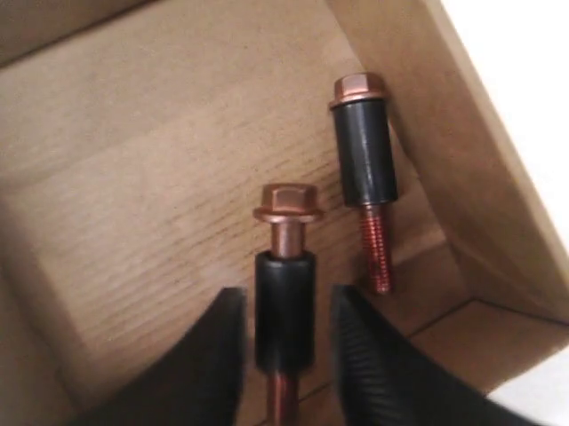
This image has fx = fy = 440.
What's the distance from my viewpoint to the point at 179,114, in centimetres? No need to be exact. About 15 centimetres.
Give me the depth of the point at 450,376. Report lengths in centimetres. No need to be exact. I'd estimate 7 centimetres.
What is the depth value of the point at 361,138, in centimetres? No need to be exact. That's 15 centimetres.
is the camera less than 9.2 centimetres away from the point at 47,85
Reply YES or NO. NO
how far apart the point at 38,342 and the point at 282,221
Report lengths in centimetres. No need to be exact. Just about 10 centimetres.
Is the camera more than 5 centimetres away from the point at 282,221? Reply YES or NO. YES
